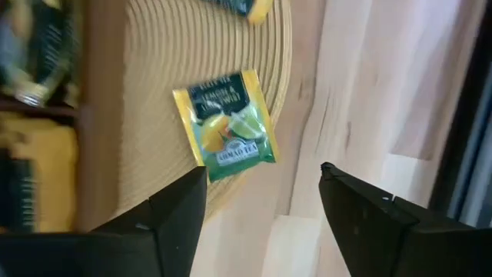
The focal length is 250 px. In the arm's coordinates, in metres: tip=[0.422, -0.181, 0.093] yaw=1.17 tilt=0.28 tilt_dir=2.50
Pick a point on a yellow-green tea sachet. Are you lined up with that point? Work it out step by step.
Yellow-green tea sachet: at (225, 126)
Going straight down, the gripper lands at: (250, 151)
Error right in the picture ≈ -0.019 m
Error up in the picture ≈ 0.018 m
Picture right, in the arm's axes = (cos(yaw), sin(yaw)) = (cos(1.17), sin(1.17)) = (0.390, 0.921)
Picture up, in the arm's axes = (-sin(yaw), cos(yaw)) = (-0.921, 0.390)
Move = error right × picture right + error up × picture up = -0.019 × (0.390, 0.921) + 0.018 × (-0.921, 0.390) = (-0.024, -0.010) m
Target = tip + move = (0.422, -0.181) + (-0.024, -0.010) = (0.398, -0.191) m
Distance to move = √((-0.024)² + (-0.010)²) = 0.026 m
Lined up (within 0.02 m)? 0.026 ≥ 0.02, so no
